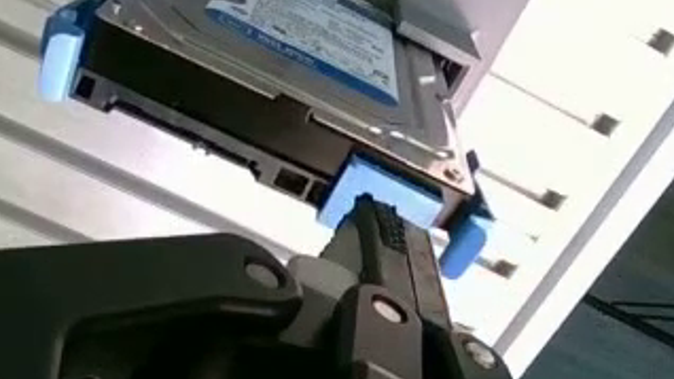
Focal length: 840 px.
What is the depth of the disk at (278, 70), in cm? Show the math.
True span ≈ 9.8 cm
Opposite edges: (110, 0), (456, 145)
Apparent span = √((456 - 110)² + (145 - 0)²) = 375 px
Distance = focal length · true span / apparent span = 840 · 9.8 / 375 = 22.0 cm
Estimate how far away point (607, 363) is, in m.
1.419
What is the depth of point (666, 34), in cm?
33.7
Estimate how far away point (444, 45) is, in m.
0.299
